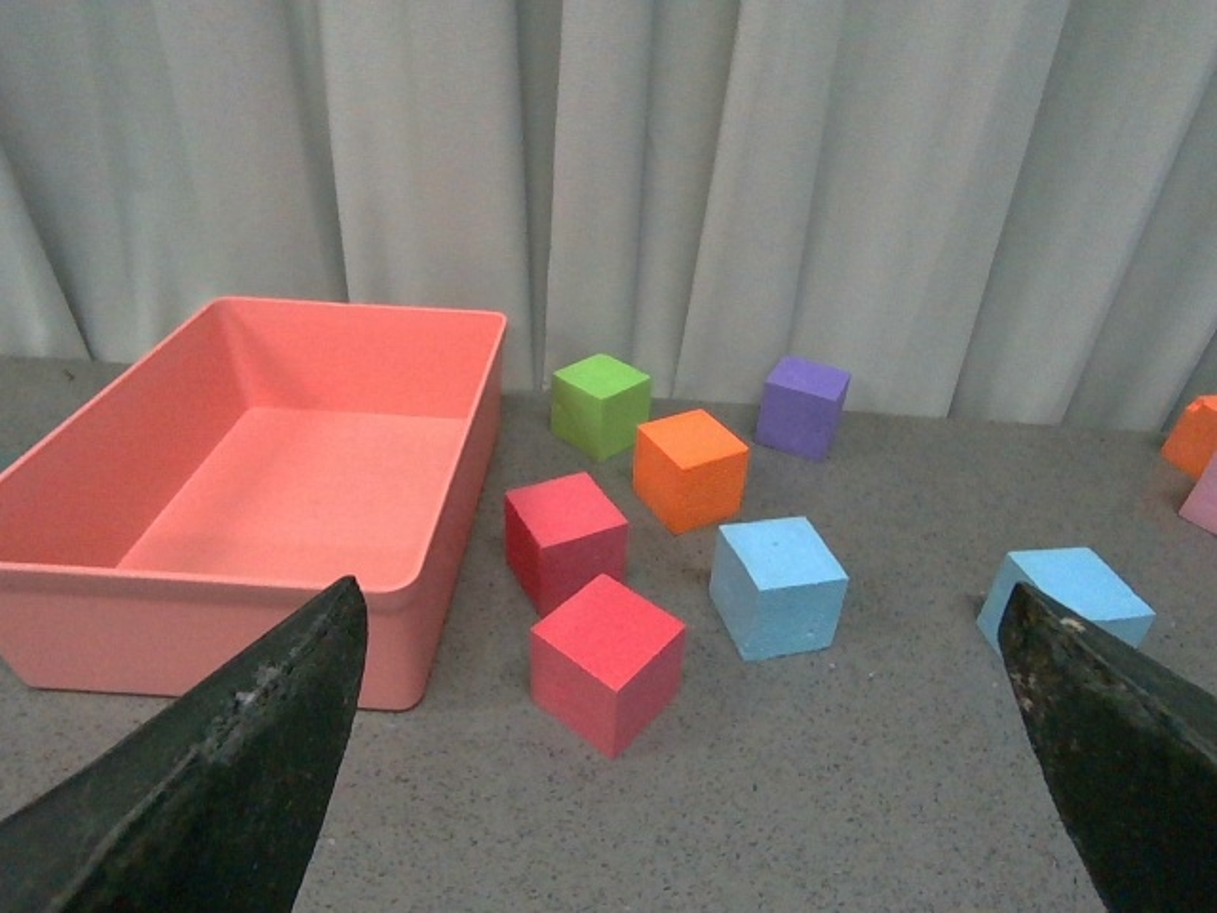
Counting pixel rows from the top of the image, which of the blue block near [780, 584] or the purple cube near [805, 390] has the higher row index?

the blue block

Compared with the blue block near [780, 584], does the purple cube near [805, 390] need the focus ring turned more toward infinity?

yes

